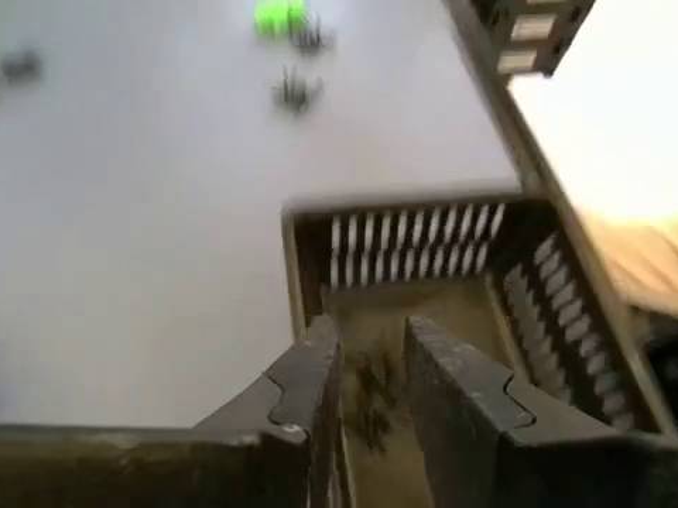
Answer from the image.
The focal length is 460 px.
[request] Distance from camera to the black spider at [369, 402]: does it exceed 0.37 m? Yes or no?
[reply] no
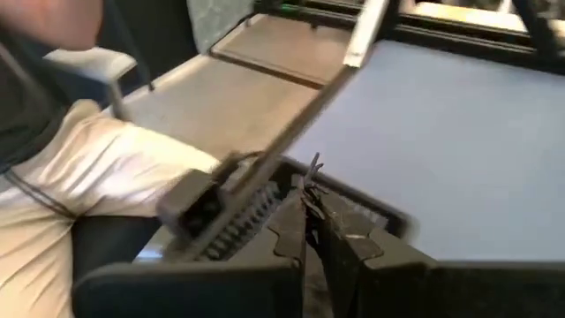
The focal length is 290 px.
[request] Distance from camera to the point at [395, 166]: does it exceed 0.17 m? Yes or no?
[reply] yes
